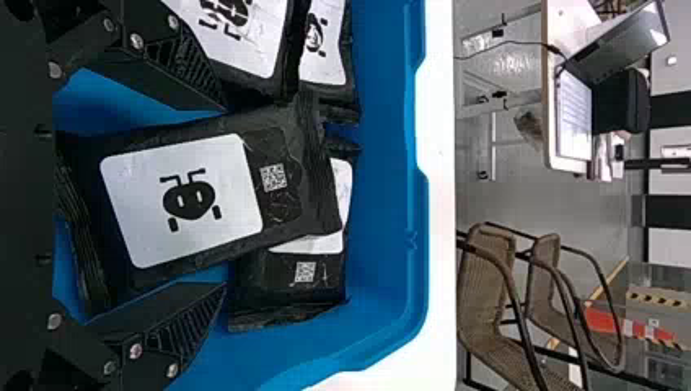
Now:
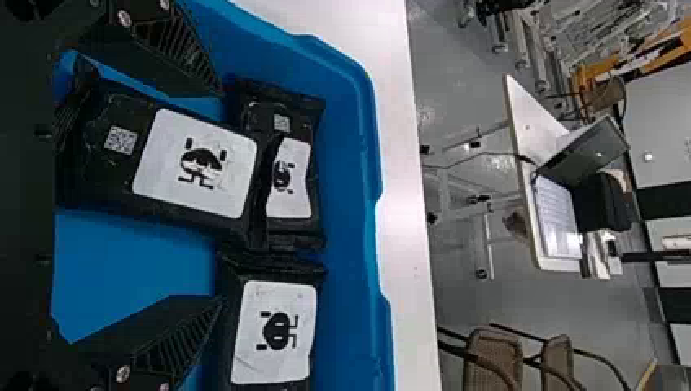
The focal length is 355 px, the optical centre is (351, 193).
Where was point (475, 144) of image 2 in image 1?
[497, 32]
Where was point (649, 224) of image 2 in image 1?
[653, 132]
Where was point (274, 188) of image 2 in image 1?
[306, 47]
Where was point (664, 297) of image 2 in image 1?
[649, 204]
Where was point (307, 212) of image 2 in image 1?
[341, 79]
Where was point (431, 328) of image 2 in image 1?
[451, 213]
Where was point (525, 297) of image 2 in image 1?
[521, 199]
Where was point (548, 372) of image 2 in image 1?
[535, 264]
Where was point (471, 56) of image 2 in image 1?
out of view
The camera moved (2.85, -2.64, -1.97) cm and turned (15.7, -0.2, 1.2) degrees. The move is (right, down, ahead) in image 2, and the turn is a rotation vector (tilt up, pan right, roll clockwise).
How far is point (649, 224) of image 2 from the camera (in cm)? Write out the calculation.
In image 1: (653, 132)
Lens distortion: small
Without the rotation = (653, 132) rotated by (-15.7, 0.2, -1.2) degrees = (651, 224)
Disparity in x = 651 − 649 = 2 px, too small to triangulate
Estimated depth ≈ 809.7 cm
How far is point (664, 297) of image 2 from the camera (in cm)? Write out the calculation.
In image 1: (649, 204)
Lens distortion: small
Without the rotation = (649, 204) rotated by (-15.7, 0.2, -1.2) degrees = (666, 298)
Disparity in x = 666 − 664 = 2 px, too small to triangulate
Estimated depth ≈ 768.2 cm
